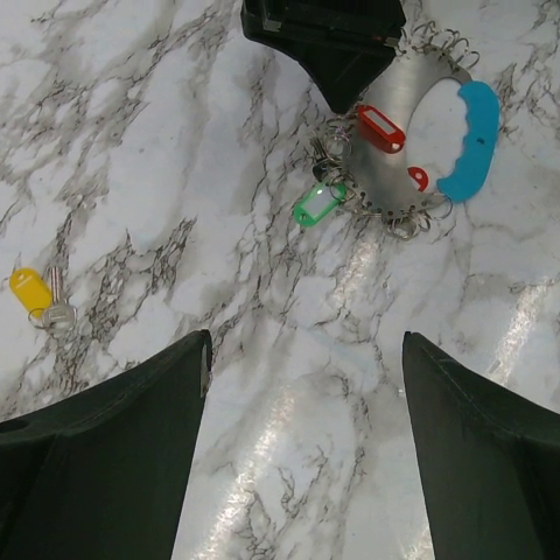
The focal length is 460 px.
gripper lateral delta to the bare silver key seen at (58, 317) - 8 in left
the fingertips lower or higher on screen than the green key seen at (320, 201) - lower
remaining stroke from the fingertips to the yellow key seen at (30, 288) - 6 in
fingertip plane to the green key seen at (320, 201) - 8 in
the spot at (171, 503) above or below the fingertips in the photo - below
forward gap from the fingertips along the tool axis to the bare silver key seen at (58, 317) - 5 in
